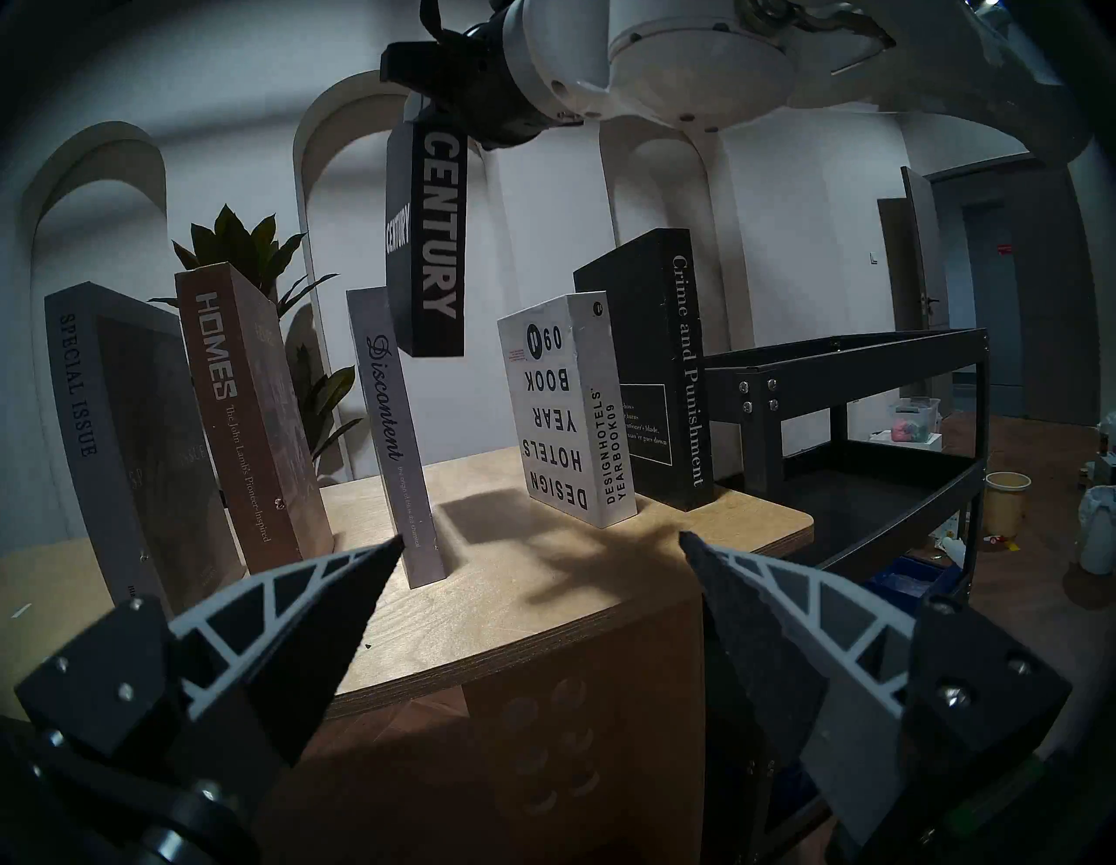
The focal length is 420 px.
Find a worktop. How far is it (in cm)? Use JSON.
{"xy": [544, 605], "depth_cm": 28.9}
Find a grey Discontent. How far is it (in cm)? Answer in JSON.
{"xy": [393, 434], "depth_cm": 32.4}
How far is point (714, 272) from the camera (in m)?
2.31
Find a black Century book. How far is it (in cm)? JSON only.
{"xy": [430, 243], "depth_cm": 34.1}
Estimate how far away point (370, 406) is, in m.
0.32
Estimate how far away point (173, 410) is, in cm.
32.6
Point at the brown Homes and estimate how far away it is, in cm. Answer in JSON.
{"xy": [226, 387], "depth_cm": 27.4}
